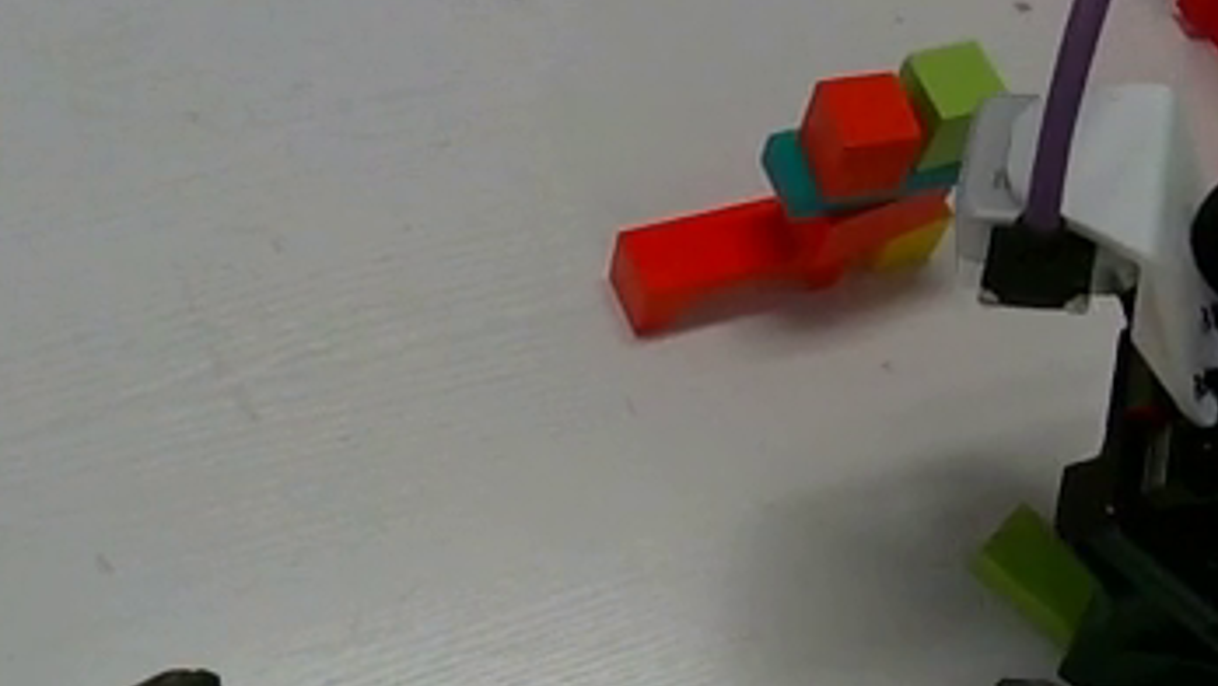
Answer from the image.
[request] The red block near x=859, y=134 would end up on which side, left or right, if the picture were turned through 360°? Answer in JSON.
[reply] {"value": "right"}
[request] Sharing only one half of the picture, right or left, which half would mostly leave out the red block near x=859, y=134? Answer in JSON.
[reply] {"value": "left"}
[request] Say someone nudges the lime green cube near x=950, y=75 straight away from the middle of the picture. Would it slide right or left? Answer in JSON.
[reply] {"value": "right"}
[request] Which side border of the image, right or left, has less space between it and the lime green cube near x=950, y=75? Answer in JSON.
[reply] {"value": "right"}
